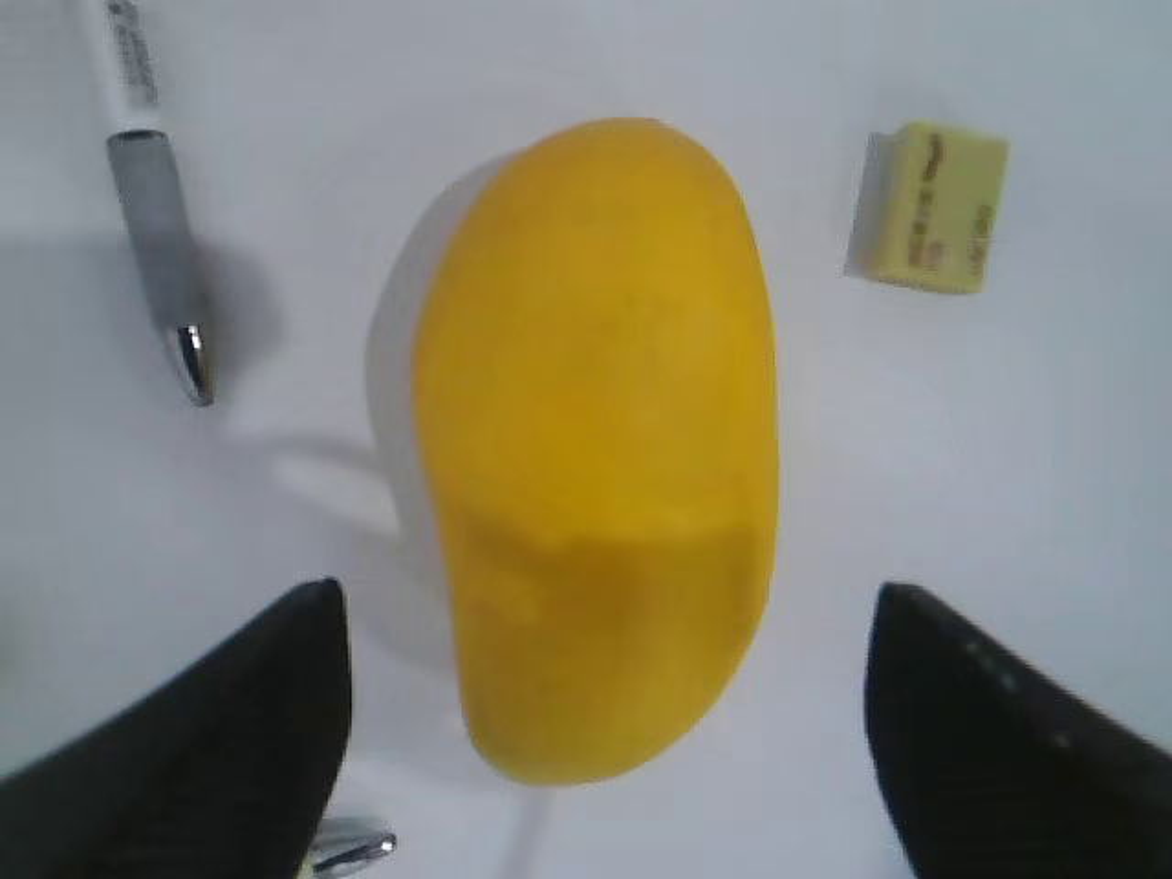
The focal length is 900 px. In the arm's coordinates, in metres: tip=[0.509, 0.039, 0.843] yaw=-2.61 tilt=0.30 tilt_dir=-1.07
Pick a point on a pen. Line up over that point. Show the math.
Pen: at (151, 200)
Where the gripper would land: (602, 617)
Gap right in the picture ≈ -0.088 m
Gap up in the picture ≈ 0.071 m
Picture right, in the arm's axes = (cos(yaw), sin(yaw)) = (cos(-2.61), sin(-2.61)) = (-0.862, -0.507)
Picture up, in the arm's axes = (-sin(yaw), cos(yaw)) = (0.507, -0.862)
Move = gap right * picture right + gap up * picture up = -0.088 * (-0.862, -0.507) + 0.071 * (0.507, -0.862) = (0.112, -0.017) m
New position = tip + move = (0.509, 0.039) + (0.112, -0.017) = (0.621, 0.022) m
Length of the move = sqrt(0.112^2 + (-0.017)^2) = 0.113 m
Lined up already (within 0.02 m)? 0.113 >= 0.02, so no
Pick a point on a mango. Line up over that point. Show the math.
Mango: at (596, 438)
Where the gripper would land: (602, 617)
Gap right in the picture ≈ -0.002 m
Gap up in the picture ≈ 0.029 m
Picture right, in the arm's axes = (cos(yaw), sin(yaw)) = (cos(-2.61), sin(-2.61)) = (-0.862, -0.507)
Picture up, in the arm's axes = (-sin(yaw), cos(yaw)) = (0.507, -0.862)
Move = gap right * picture right + gap up * picture up = -0.002 * (-0.862, -0.507) + 0.029 * (0.507, -0.862) = (0.016, -0.024) m
New position = tip + move = (0.509, 0.039) + (0.016, -0.024) = (0.525, 0.015) m
Length of the move = sqrt(0.016^2 + (-0.024)^2) = 0.029 m
Lined up already (within 0.02 m)? 0.029 >= 0.02, so no
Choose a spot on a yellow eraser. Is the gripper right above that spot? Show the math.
Yellow eraser: at (933, 206)
Where the gripper would land: (602, 617)
Gap right in the picture ≈ 0.067 m
Gap up in the picture ≈ 0.072 m
Picture right, in the arm's axes = (cos(yaw), sin(yaw)) = (cos(-2.61), sin(-2.61)) = (-0.862, -0.507)
Picture up, in the arm's axes = (-sin(yaw), cos(yaw)) = (0.507, -0.862)
Move = gap right * picture right + gap up * picture up = 0.067 * (-0.862, -0.507) + 0.072 * (0.507, -0.862) = (-0.021, -0.096) m
New position = tip + move = (0.509, 0.039) + (-0.021, -0.096) = (0.488, -0.057) m
Length of the move = sqrt((-0.021)^2 + (-0.096)^2) = 0.098 m
Lined up (within 0.02 m)? 0.098 >= 0.02, so no
